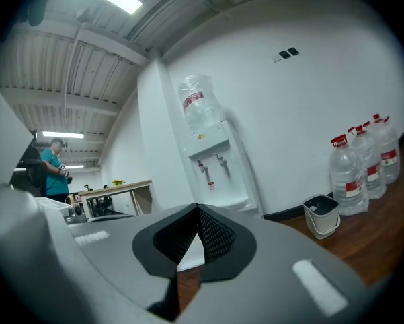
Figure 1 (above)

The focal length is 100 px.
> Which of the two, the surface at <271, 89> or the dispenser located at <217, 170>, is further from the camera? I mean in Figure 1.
Looks like the surface at <271, 89>.
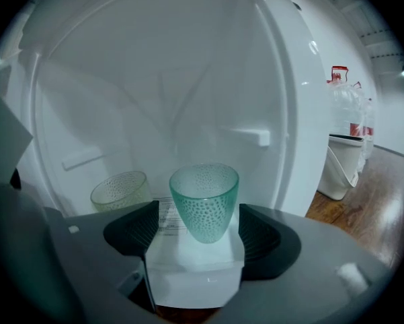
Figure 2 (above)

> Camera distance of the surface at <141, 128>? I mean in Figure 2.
18.4 centimetres or so.
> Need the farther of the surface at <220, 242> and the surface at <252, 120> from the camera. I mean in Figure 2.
The surface at <220, 242> is further away.
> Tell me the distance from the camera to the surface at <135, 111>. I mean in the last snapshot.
Approximately 17.1 centimetres.
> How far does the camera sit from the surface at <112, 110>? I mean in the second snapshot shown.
The depth is 16.1 centimetres.
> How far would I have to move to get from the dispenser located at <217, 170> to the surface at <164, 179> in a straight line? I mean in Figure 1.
That's roughly 66.1 centimetres.
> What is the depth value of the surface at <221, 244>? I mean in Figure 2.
12.4 centimetres, roughly.
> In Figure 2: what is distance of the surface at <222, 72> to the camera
Roughly 12.3 centimetres from the viewpoint.
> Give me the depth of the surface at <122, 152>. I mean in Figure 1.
The surface at <122, 152> sits about 208.8 centimetres away.
